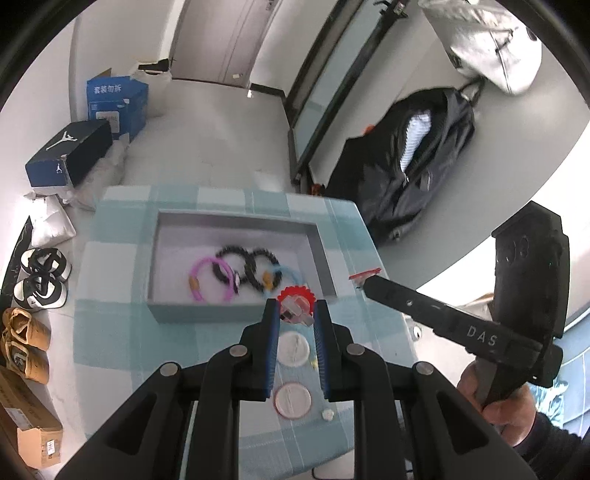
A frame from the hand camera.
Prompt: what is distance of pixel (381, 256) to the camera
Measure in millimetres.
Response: About 618 mm.

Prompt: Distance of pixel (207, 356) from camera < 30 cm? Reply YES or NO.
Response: YES.

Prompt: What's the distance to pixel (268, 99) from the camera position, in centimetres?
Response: About 174.2 cm.

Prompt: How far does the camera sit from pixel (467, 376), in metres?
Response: About 0.120 m.

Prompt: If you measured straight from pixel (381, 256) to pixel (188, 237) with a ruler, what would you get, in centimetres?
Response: About 52.9 cm.

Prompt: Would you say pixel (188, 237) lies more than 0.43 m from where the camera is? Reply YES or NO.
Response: NO.

